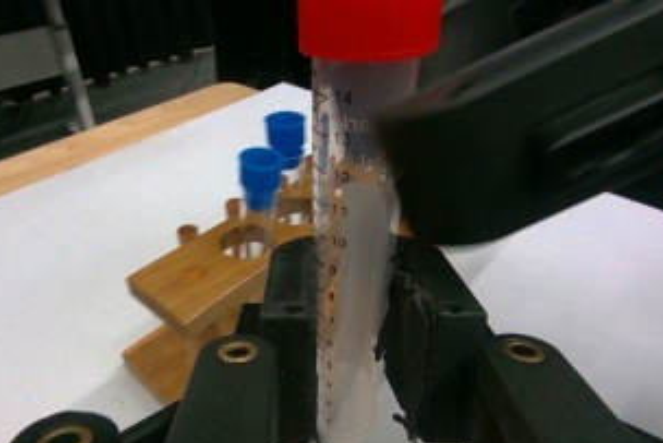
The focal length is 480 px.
far object the blue cap at pixel [260, 158] vs the red-capped graduated tube: The blue cap.
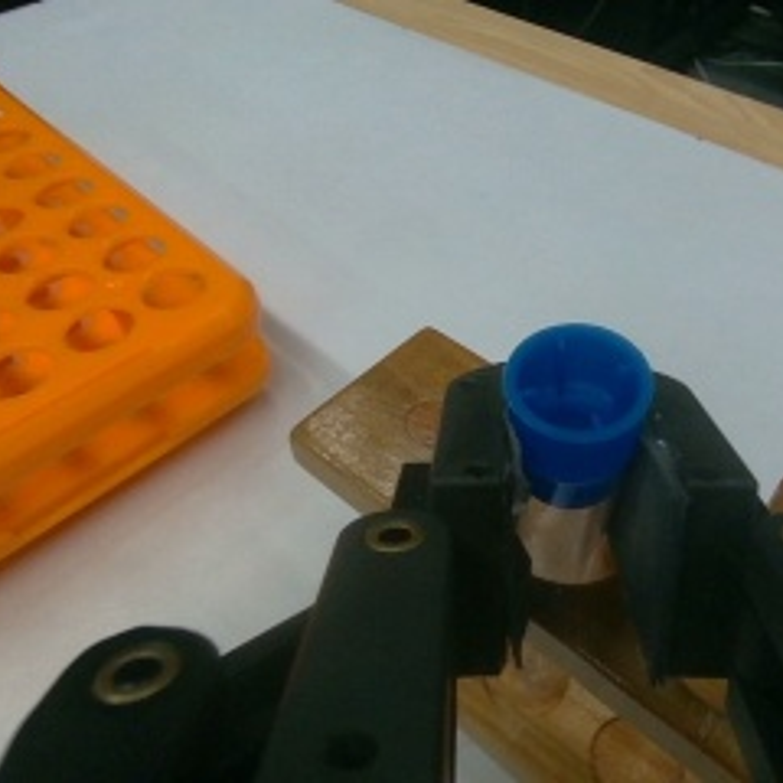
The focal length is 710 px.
far object the blue cap vs the orange rack: The orange rack.
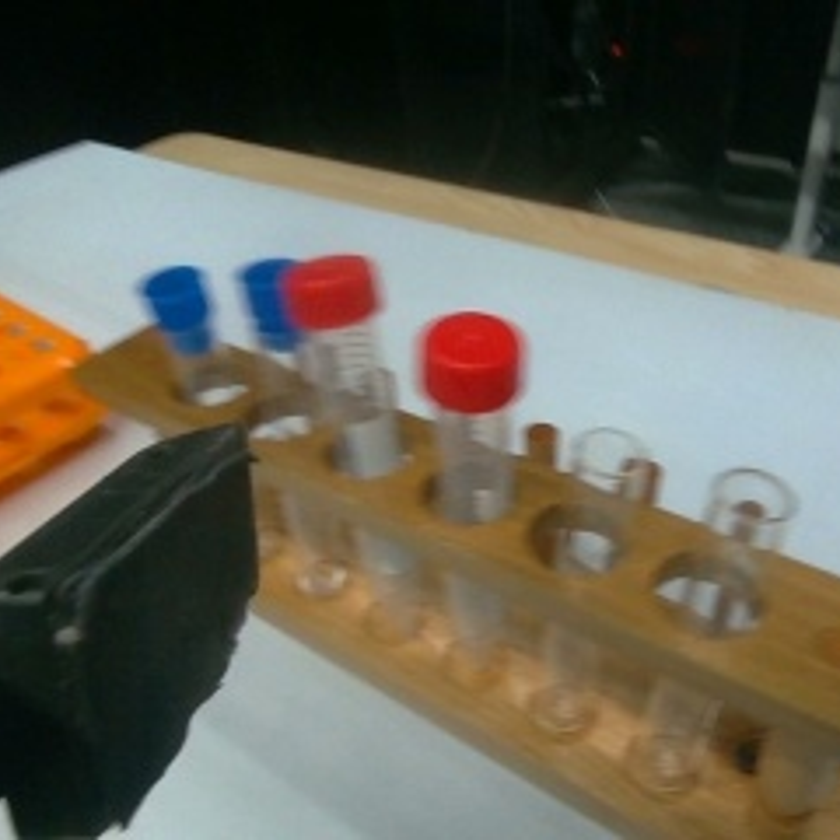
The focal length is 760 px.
far object the wooden rack vs the blue cap at pixel [173, 288]: The blue cap.
